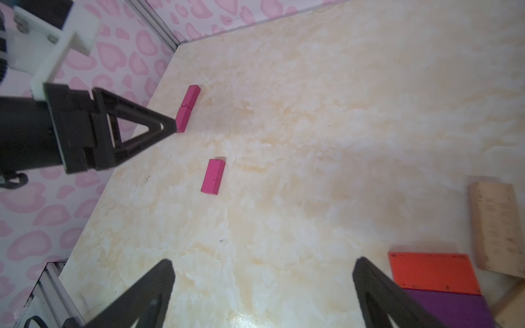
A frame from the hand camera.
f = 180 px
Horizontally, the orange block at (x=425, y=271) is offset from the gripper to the right.
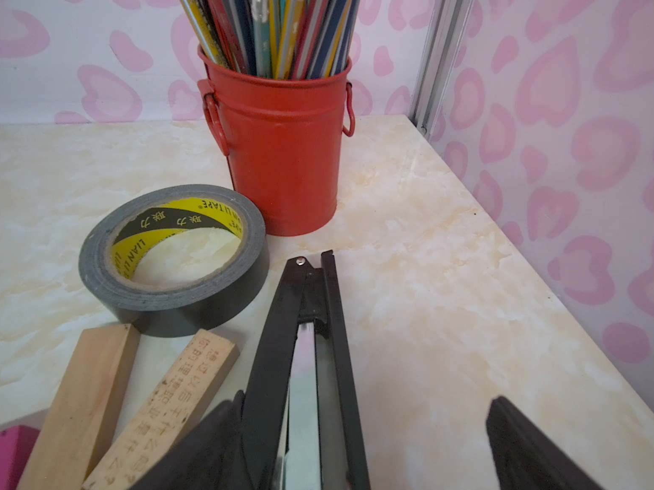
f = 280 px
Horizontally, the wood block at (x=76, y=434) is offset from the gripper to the left.
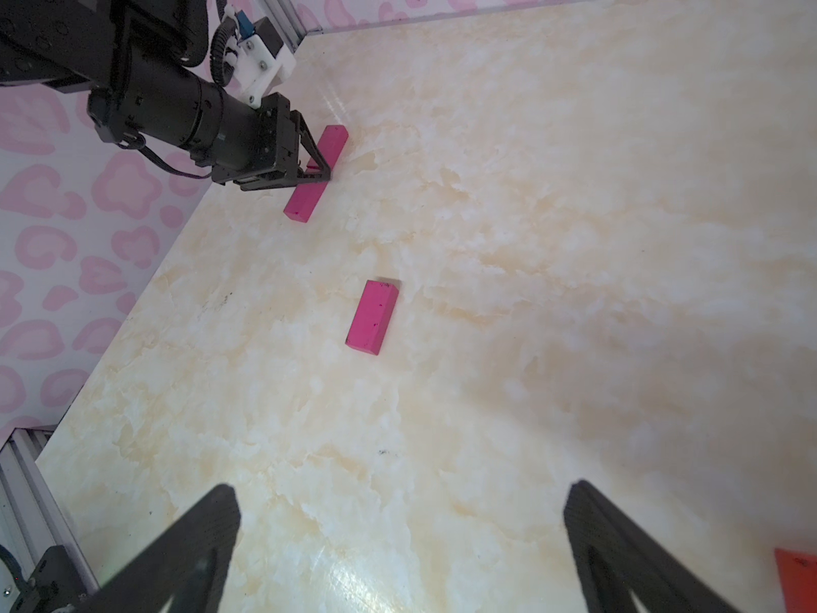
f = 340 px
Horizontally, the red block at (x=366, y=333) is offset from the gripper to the left.
